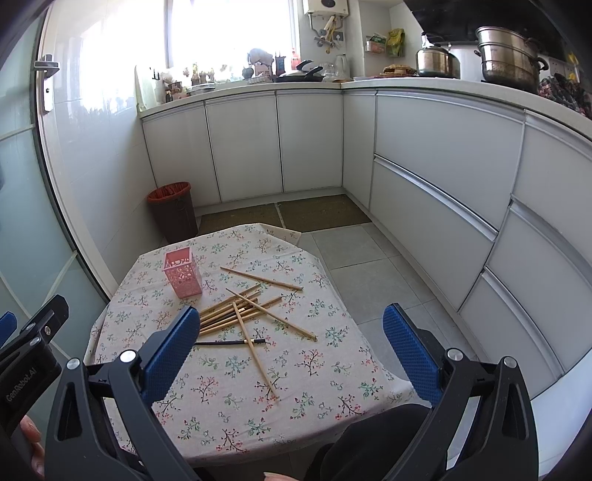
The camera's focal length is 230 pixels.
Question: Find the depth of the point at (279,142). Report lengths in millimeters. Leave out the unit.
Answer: 1254

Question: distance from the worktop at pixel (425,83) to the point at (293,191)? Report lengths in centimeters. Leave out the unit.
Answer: 106.2

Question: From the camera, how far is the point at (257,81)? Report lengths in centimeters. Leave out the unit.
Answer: 135.5

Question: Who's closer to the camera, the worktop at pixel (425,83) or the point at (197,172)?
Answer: worktop at pixel (425,83)

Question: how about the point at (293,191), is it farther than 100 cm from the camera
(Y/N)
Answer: Y

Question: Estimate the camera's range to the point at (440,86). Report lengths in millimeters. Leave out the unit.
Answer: 446

